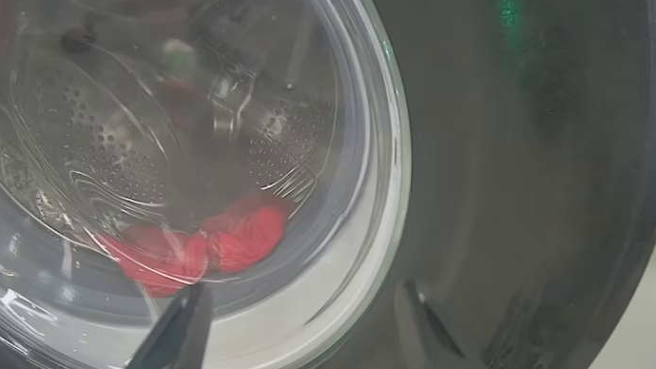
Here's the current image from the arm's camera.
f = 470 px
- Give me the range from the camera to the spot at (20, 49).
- 0.304 m.
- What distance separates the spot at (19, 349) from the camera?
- 0.318 m.
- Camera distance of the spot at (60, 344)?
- 0.333 m.
